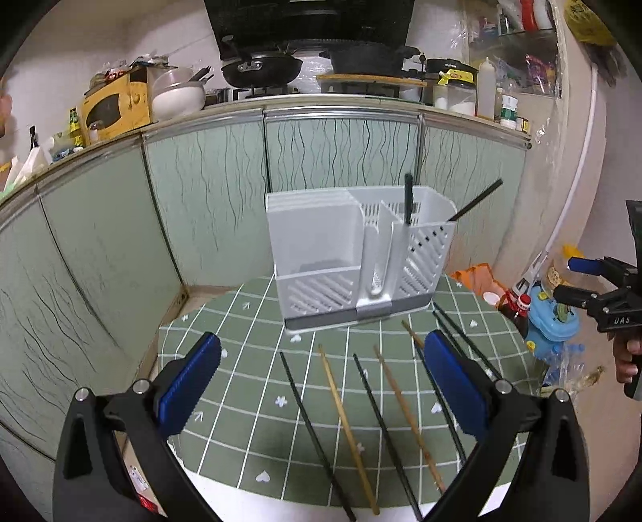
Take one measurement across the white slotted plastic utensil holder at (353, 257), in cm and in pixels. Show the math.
Actual size ≈ 19.1 cm
Opposite edges: (361, 186), (372, 318)
Apparent size = sqrt((372 - 361)^2 + (318 - 186)^2) = 132 px
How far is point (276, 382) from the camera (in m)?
0.288
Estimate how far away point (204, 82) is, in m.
0.581
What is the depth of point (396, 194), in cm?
33.8
